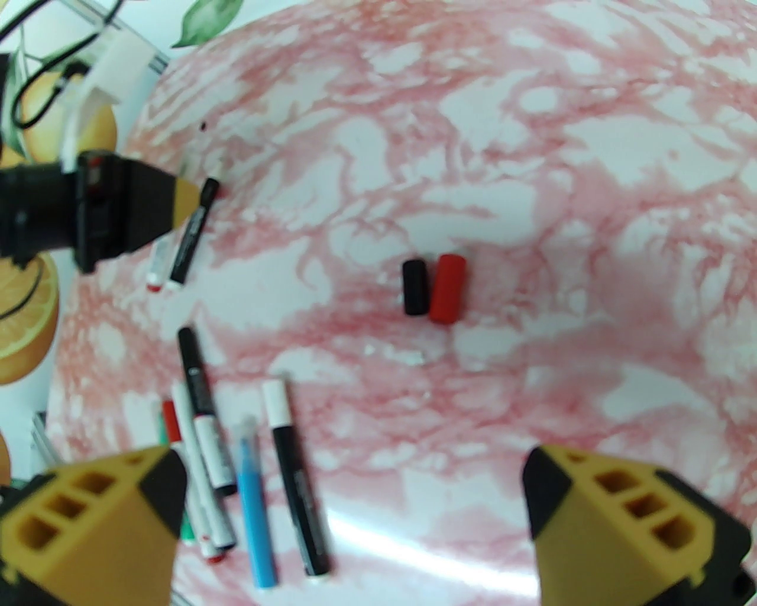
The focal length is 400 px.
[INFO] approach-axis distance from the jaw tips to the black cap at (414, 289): 6 inches
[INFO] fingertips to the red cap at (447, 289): 6 inches
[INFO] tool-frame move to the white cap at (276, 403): 2 inches left; 4 inches down; 5 inches forward
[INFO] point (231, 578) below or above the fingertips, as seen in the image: below
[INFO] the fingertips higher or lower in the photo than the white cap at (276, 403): lower
